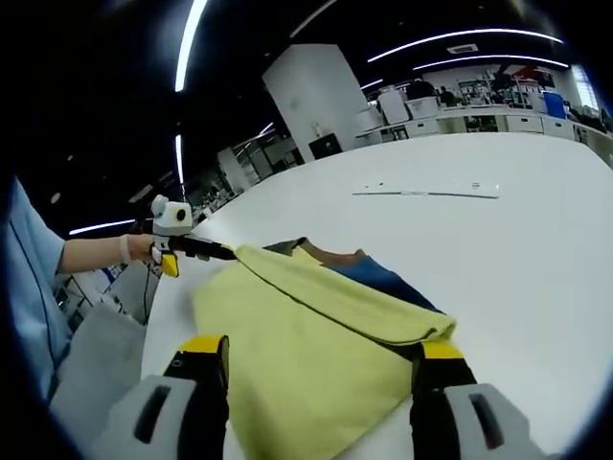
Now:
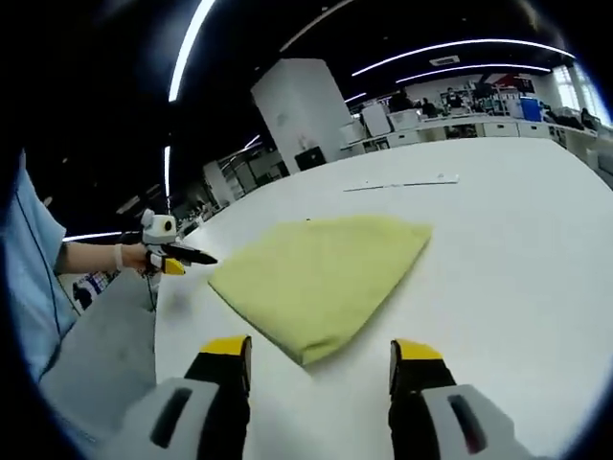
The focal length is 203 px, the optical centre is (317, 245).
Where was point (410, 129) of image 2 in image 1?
[429, 118]
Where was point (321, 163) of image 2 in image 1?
[336, 151]
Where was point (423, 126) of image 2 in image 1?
[442, 114]
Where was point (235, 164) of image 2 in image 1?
[250, 150]
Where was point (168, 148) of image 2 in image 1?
[178, 136]
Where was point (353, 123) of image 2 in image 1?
[370, 109]
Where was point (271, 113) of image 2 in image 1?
[284, 99]
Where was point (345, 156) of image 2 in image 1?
[361, 145]
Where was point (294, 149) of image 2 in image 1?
[308, 136]
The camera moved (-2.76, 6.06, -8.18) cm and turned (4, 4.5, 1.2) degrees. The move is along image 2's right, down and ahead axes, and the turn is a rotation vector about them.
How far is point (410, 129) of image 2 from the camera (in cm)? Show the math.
In image 1: (429, 118)
Lens distortion: too large to triangulate
Depth ~ 176.5 cm
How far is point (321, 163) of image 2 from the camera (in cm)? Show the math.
In image 1: (336, 151)
Lens distortion: too large to triangulate
Depth ~ 266.4 cm
